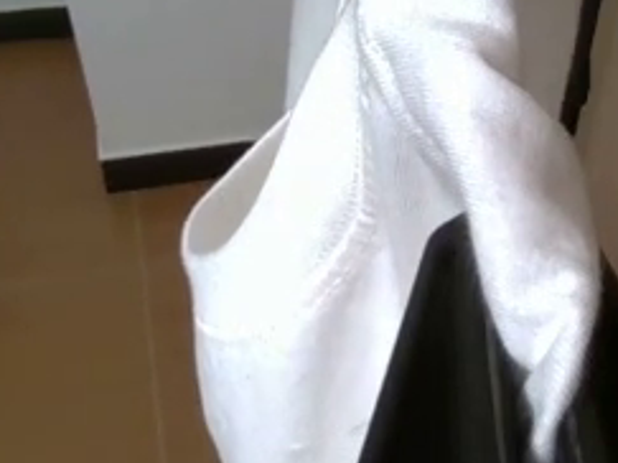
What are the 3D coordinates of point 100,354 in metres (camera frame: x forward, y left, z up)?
(1.765, 0.414, -0.255)

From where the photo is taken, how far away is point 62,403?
5.498 feet

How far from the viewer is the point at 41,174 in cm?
220.5

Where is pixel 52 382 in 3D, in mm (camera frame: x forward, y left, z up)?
(1717, 496, -302)

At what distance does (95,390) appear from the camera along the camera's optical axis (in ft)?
5.573

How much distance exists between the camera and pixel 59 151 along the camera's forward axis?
7.479 ft

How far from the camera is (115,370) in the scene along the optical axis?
1.730 meters

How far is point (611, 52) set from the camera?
4.019 feet

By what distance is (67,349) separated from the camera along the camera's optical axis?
5.841 ft

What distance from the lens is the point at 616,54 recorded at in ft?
3.994

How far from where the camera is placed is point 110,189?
2175 mm
